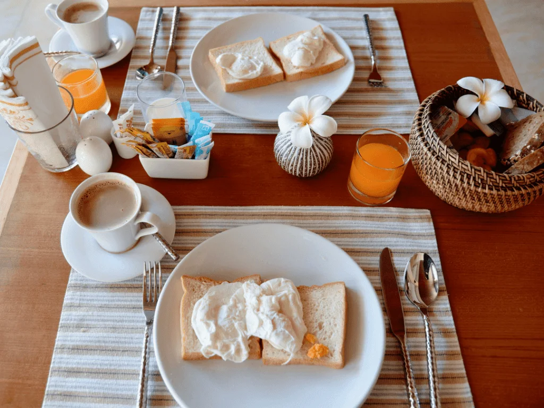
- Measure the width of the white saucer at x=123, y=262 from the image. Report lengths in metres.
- Edge to edge, the white saucer at x=123, y=262 spans 0.145 m.
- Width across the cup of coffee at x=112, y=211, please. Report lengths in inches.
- The cup of coffee at x=112, y=211 measures 3.3 in across.
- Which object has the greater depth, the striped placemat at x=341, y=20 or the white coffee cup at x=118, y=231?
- Of the striped placemat at x=341, y=20 and the white coffee cup at x=118, y=231, the one sitting further away is the striped placemat.
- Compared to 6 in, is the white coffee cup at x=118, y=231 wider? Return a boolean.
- false
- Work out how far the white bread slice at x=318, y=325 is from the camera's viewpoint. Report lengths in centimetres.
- From the viewpoint of this photo, the white bread slice at x=318, y=325 is 64.8 cm away.
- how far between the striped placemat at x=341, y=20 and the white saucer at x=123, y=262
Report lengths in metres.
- Going straight from the striped placemat at x=341, y=20 to the white saucer at x=123, y=262 covers 0.600 m.
